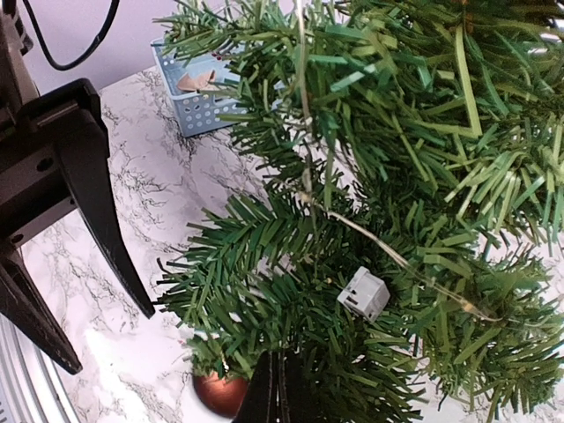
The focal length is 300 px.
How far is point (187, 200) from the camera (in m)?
0.388
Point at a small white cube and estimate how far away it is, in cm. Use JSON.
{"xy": [365, 295], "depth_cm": 12.0}
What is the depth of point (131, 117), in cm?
50.7
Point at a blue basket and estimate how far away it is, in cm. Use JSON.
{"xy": [196, 110], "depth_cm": 43.2}
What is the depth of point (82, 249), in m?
0.335
